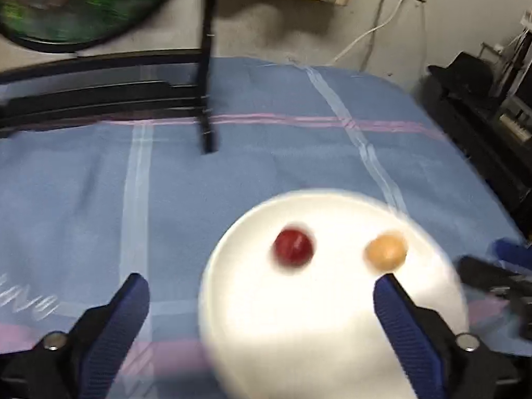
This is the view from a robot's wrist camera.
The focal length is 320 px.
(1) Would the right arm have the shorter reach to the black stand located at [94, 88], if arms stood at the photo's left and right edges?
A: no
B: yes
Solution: A
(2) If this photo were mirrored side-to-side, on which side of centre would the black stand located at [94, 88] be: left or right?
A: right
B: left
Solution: A
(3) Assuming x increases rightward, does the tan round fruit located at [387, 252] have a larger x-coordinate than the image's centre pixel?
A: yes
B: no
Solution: A
